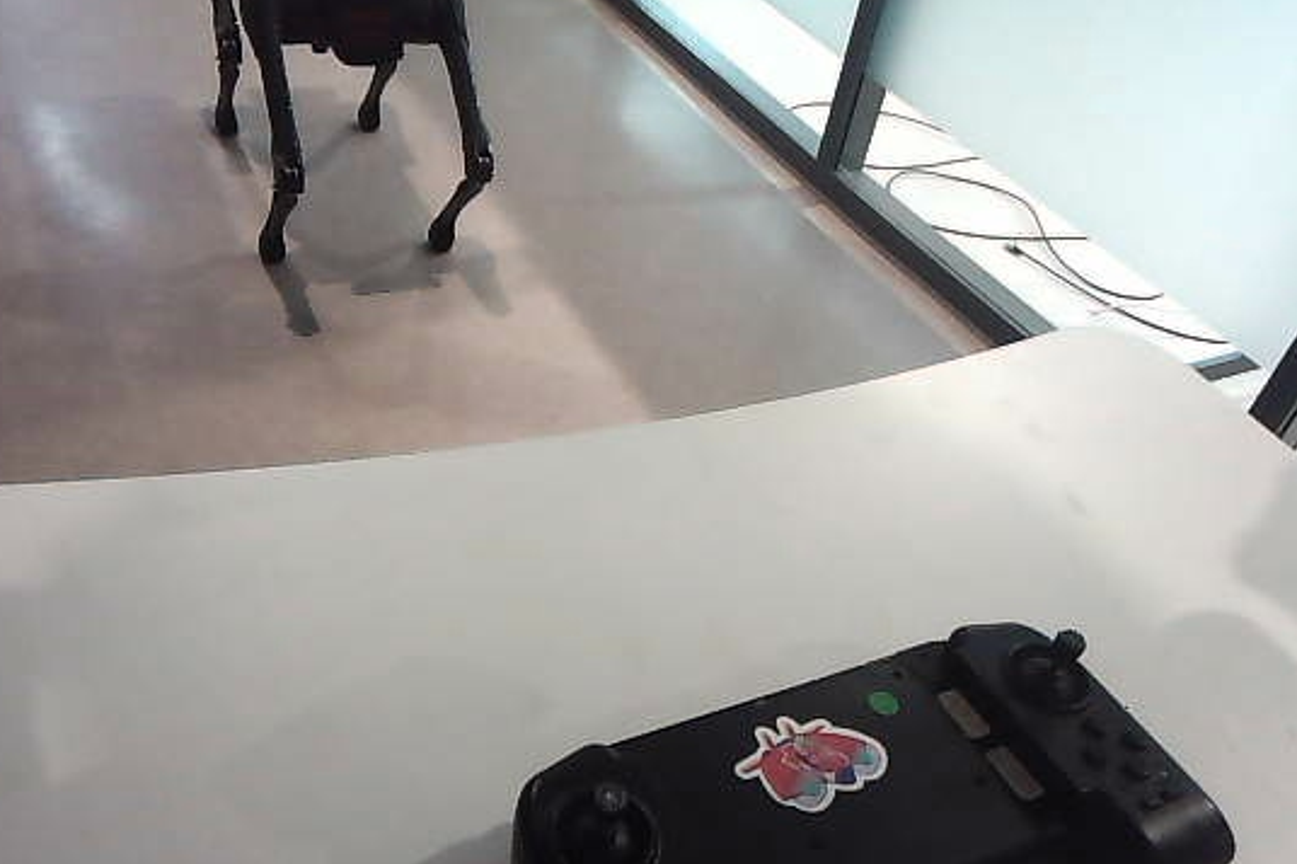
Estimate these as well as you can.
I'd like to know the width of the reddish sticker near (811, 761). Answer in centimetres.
3.6 centimetres

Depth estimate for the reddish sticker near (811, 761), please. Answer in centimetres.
35.1 centimetres

